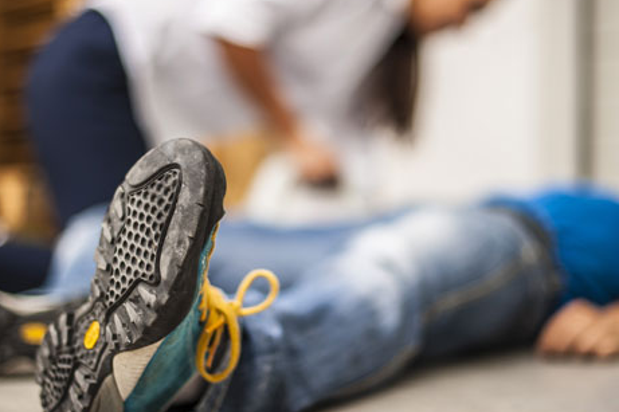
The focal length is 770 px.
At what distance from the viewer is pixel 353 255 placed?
1112mm

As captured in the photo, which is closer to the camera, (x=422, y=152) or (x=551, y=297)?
(x=551, y=297)

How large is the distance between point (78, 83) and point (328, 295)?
2.75ft

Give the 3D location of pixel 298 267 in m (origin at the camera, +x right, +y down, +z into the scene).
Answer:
(-0.02, 0.11, 1.37)

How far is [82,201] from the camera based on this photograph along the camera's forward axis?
1540mm

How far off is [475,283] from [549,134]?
2.43 metres

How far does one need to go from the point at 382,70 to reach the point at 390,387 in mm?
1013

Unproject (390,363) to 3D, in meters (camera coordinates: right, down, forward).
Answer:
(0.11, 0.22, 1.08)

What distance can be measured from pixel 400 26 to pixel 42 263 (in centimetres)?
102

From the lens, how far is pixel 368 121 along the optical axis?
6.74 feet

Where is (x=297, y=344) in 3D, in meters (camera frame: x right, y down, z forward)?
(-0.01, 0.17, 0.94)

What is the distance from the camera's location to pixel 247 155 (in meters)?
3.18

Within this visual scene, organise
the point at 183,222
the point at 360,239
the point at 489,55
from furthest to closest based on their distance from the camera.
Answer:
the point at 489,55
the point at 360,239
the point at 183,222

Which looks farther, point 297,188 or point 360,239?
point 297,188

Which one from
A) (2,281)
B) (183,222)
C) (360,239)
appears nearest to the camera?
(183,222)

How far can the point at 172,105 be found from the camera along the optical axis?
178 cm

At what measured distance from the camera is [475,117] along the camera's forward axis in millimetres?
3767

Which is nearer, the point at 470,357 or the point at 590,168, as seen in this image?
the point at 470,357

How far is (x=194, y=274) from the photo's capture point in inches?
27.7

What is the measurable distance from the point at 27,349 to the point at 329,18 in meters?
1.02

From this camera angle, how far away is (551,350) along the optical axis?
1380mm

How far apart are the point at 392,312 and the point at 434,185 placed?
295 centimetres

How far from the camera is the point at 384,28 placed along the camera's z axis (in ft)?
6.10
